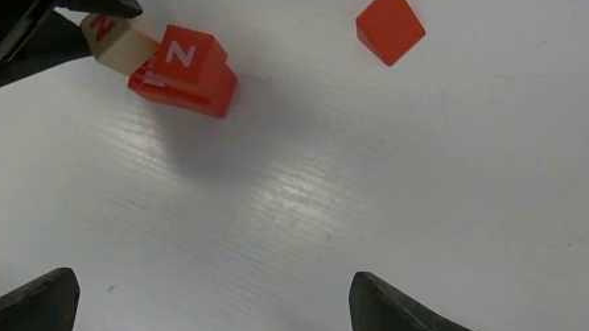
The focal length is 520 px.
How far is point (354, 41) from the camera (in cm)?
31.8
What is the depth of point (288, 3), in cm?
33.2
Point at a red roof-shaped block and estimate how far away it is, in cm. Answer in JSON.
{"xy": [390, 23], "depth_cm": 29.9}
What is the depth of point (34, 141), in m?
0.380
